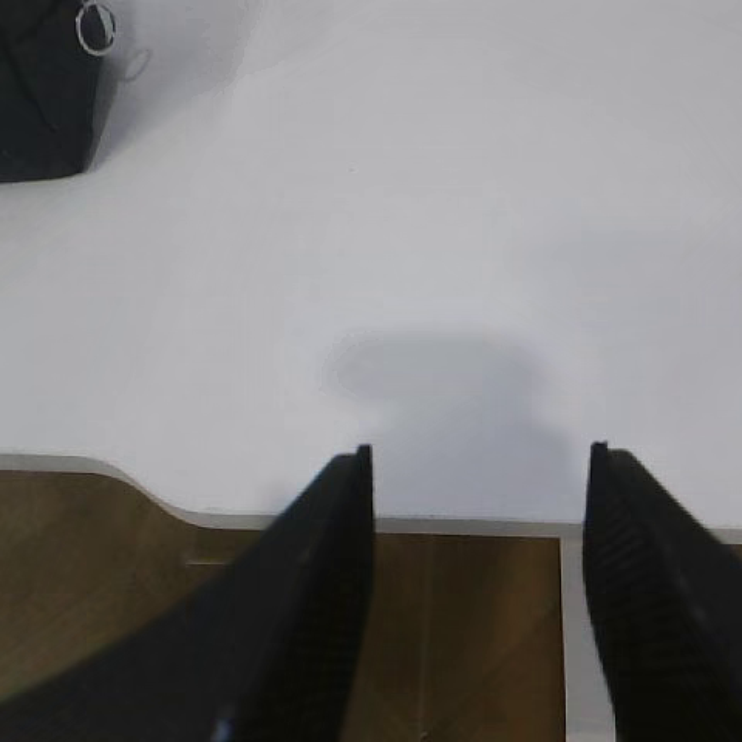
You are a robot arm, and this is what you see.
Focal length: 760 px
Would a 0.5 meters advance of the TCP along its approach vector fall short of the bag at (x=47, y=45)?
Nope.

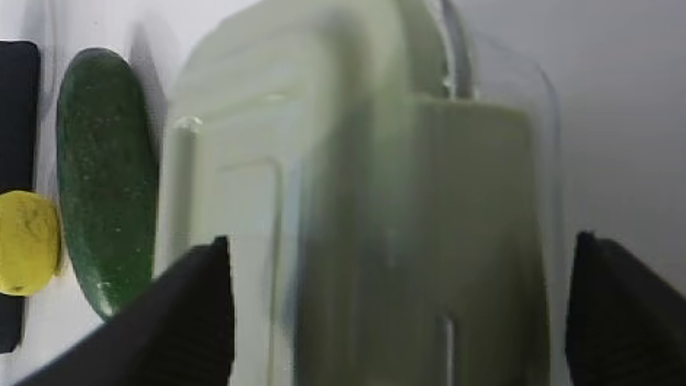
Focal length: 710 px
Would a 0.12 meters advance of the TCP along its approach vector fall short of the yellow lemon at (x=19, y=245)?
Yep.

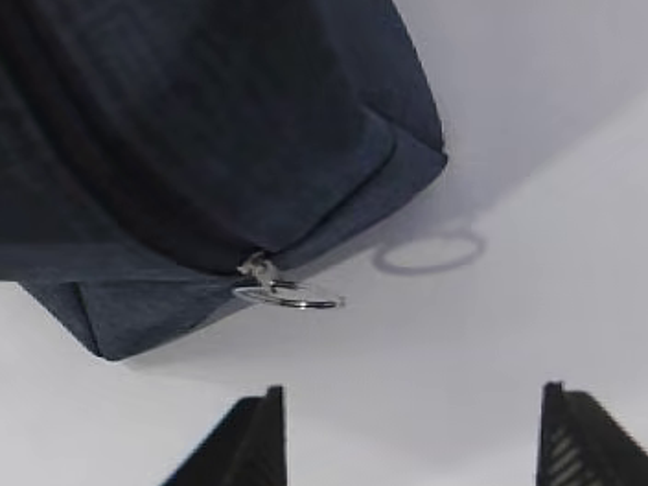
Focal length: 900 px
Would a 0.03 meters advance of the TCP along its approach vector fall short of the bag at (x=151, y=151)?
Yep.

